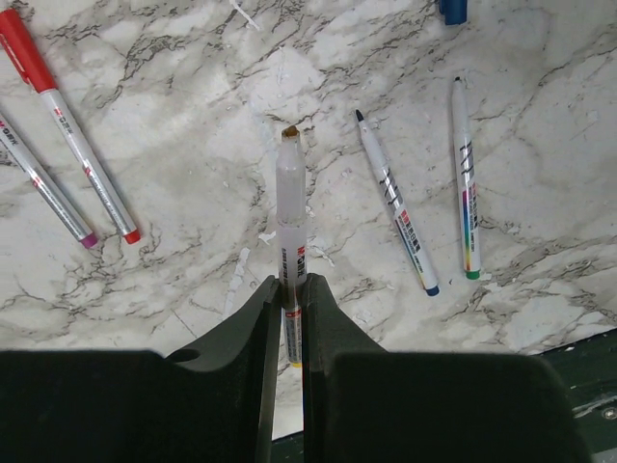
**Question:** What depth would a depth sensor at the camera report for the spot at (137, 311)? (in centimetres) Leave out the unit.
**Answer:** 28.1

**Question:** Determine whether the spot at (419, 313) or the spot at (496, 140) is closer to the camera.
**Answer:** spot at (496, 140)

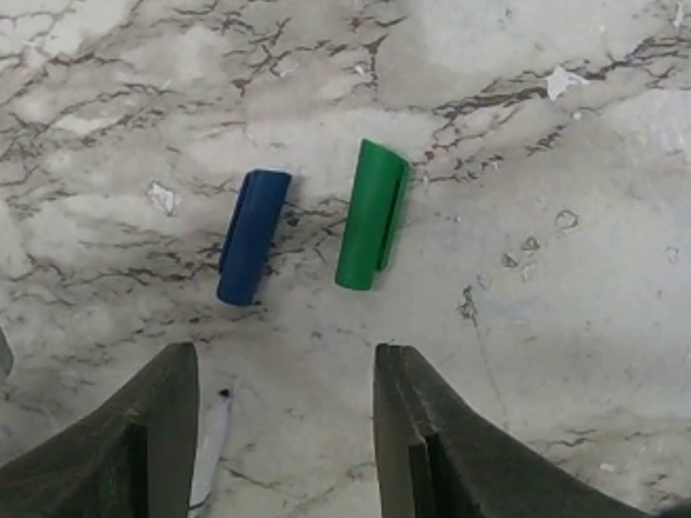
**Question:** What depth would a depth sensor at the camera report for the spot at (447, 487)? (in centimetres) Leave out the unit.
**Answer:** 8.5

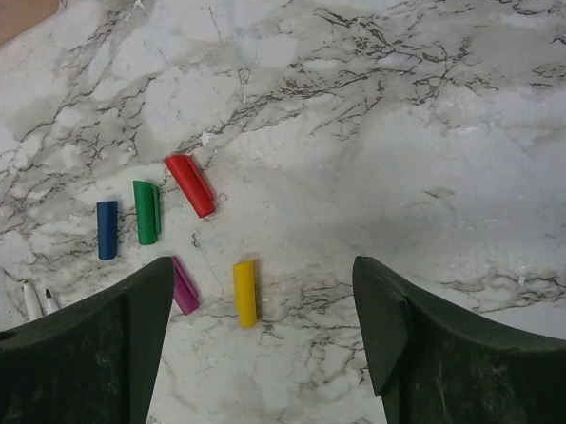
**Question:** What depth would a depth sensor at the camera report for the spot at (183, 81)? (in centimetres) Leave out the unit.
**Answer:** 22.5

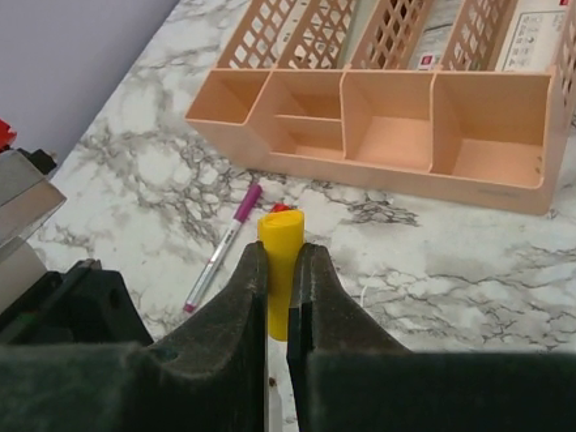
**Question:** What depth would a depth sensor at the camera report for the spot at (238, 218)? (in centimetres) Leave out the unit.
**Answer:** 51.5

